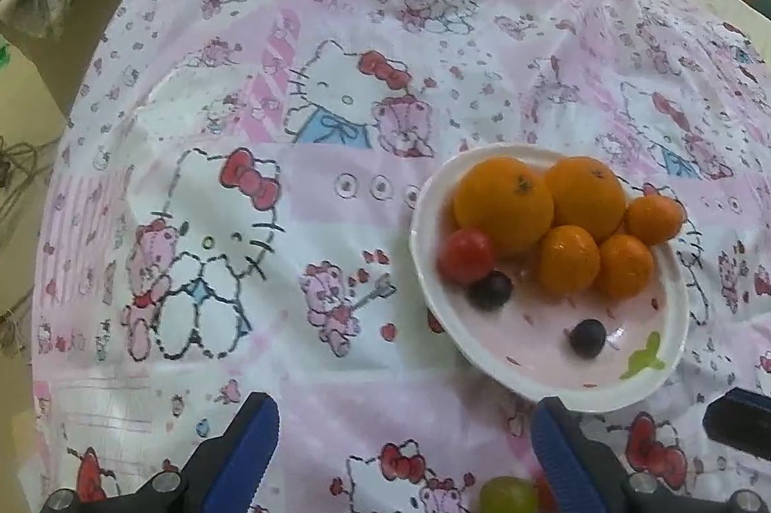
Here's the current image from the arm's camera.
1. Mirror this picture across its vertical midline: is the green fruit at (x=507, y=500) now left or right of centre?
Left
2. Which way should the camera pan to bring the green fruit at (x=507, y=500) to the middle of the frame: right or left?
Right
